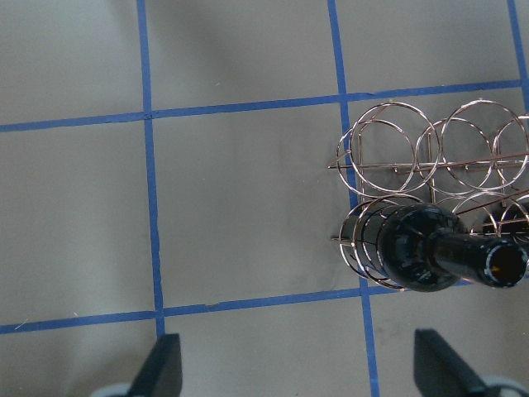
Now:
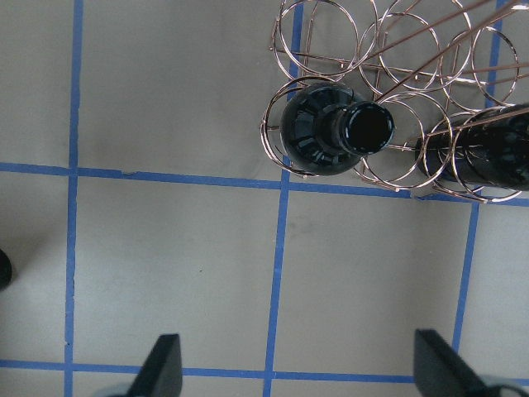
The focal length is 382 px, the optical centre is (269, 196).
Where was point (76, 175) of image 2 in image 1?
[162, 316]
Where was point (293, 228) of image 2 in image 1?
[381, 333]
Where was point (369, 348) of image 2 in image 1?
out of view
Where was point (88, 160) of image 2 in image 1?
[172, 300]
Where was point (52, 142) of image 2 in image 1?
[137, 288]
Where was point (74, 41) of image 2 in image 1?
[150, 192]
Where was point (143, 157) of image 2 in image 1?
[224, 287]
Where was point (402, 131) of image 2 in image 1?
[465, 219]
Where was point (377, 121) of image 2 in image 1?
[510, 256]
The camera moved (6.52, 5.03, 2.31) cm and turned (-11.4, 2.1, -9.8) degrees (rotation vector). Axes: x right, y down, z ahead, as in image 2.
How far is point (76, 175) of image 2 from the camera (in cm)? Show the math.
Same point in image 1: (162, 316)
Lens distortion: small
Without the rotation = (162, 316) rotated by (11.4, -2.1, 9.8) degrees = (139, 217)
Shift in x = 139 − 76 = 63 px
Pixels from centre = 139 − 269 = -130 px
Depth = (focal length × move right − pixels from centre × move ahead) ÷ shift = (382 × 6.52 − (-130) × 2.31) ÷ 63 = (2490.64 − (-300.3)) ÷ 63 = 2790.94 ÷ 63 = 44.3 cm
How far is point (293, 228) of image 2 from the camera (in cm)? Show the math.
Same point in image 1: (381, 333)
Lens distortion: small
Without the rotation = (381, 333) rotated by (11.4, -2.1, 9.8) degrees = (343, 266)
Shift in x = 343 − 293 = 50 px
Pixels from centre = 343 − 269 = 74 px
Depth = (focal length × move right − pixels from centre × move ahead) ÷ shift = (382 × 6.52 − 74 × 2.31) ÷ 50 = (2490.64 − 170.94) ÷ 50 = 2319.7 ÷ 50 = 46.4 cm
